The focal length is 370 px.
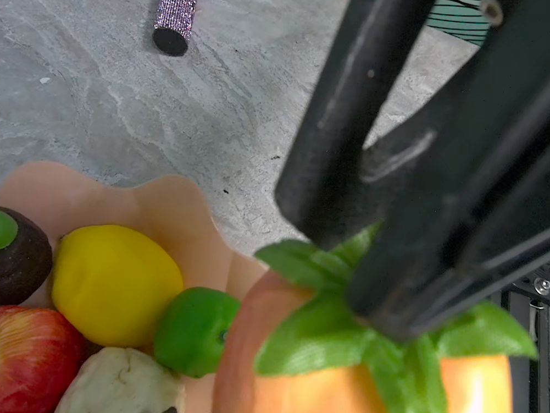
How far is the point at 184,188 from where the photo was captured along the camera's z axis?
279 mm

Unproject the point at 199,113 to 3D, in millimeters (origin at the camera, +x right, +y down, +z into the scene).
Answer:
(-73, -89, 400)

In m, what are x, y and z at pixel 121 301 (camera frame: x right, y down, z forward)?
(-0.087, 0.052, 0.241)

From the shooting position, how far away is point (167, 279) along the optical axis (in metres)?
0.256

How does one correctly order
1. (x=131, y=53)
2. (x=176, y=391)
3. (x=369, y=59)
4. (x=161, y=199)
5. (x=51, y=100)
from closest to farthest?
1. (x=369, y=59)
2. (x=176, y=391)
3. (x=161, y=199)
4. (x=51, y=100)
5. (x=131, y=53)

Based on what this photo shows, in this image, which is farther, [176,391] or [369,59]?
[176,391]

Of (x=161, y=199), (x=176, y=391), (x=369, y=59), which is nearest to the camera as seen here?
(x=369, y=59)

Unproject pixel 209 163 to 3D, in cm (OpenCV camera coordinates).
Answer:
(-5.8, -3.9, 37.2)

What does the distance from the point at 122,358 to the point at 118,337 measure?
0.060ft

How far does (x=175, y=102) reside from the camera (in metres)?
0.406

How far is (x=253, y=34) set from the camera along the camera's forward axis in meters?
0.463

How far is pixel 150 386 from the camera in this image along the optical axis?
0.204 metres

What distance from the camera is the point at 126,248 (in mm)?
253

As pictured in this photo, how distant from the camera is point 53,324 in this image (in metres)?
0.239

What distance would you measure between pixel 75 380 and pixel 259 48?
35.9cm

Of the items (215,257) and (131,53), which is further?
(131,53)

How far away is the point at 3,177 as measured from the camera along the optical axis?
35.8 centimetres

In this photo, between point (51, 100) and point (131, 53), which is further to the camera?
point (131, 53)

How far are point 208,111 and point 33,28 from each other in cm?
20.7

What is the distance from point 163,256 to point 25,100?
0.240 meters

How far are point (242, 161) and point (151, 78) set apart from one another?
136 mm

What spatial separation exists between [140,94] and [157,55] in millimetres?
57

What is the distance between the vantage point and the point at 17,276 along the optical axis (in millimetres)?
243
